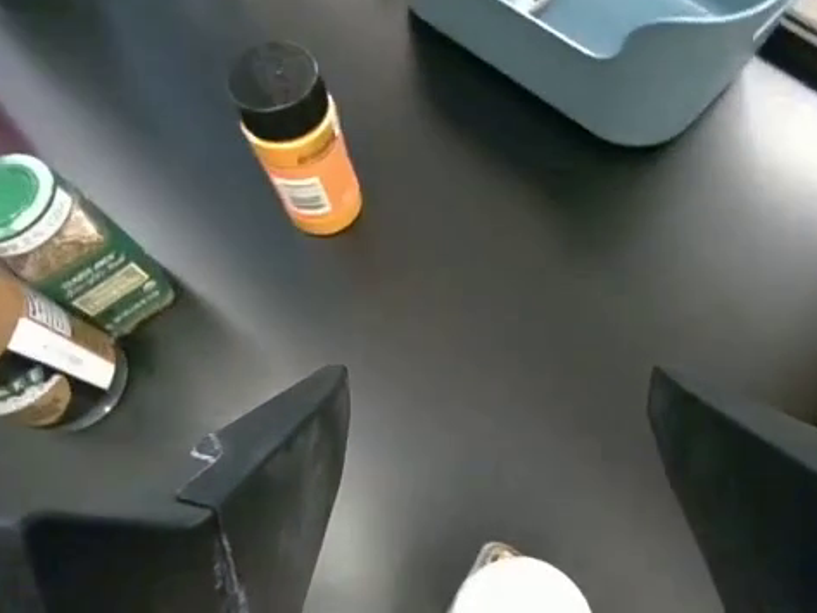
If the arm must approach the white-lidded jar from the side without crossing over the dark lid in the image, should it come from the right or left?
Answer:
right
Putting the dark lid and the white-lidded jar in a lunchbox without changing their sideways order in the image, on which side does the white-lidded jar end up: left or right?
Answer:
right
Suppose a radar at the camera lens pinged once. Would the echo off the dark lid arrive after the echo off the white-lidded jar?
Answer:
yes
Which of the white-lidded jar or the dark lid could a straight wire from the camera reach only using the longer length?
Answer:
the dark lid
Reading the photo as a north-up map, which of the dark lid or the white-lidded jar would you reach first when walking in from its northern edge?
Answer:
the dark lid
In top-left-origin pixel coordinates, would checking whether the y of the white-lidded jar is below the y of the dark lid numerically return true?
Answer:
no
